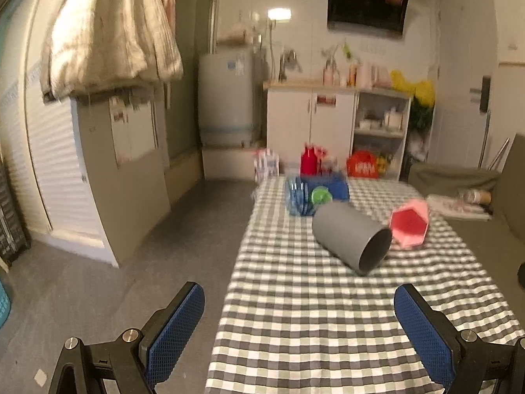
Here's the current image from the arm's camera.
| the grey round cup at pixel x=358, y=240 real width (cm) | 6.7 |
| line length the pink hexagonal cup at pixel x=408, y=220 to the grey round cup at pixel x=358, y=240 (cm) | 14.0 |
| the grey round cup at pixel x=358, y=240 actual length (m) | 0.117 |
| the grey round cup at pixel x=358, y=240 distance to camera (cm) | 28.7 |
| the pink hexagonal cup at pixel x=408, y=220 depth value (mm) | 370 |
